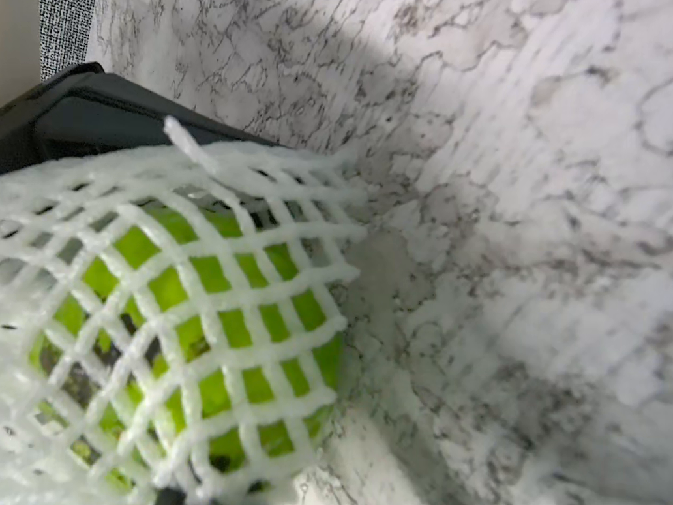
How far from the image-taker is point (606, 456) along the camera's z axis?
0.285 ft

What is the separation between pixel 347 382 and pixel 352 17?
0.330 feet

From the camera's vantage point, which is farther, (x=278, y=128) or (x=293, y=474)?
(x=278, y=128)

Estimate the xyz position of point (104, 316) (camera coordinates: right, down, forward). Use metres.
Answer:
(-0.045, 0.012, 0.078)

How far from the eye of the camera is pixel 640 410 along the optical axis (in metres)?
0.084

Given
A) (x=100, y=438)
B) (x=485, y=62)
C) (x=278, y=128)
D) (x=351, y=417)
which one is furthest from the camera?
(x=278, y=128)

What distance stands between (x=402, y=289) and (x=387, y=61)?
5.8 centimetres

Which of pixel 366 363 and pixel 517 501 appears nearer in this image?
pixel 517 501

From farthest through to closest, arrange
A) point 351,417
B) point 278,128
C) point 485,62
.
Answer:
point 278,128 → point 351,417 → point 485,62

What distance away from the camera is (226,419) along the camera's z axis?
0.082 meters

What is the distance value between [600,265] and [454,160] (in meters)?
0.035

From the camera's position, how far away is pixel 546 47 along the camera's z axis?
0.325 feet

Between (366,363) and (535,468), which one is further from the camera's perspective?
(366,363)

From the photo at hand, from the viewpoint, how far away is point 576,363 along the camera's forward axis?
0.297 feet

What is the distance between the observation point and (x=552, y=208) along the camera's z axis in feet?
0.314

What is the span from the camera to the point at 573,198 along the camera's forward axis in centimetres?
9.3

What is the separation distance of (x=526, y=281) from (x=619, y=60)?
0.038m

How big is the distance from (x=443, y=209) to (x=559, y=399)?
0.137ft

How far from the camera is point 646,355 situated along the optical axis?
0.084 metres

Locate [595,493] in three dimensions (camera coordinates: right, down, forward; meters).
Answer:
(0.041, 0.037, 0.087)

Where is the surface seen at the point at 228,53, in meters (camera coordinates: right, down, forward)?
(-0.050, -0.086, 0.197)

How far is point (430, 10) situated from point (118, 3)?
0.358 m

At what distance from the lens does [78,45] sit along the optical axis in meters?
0.471
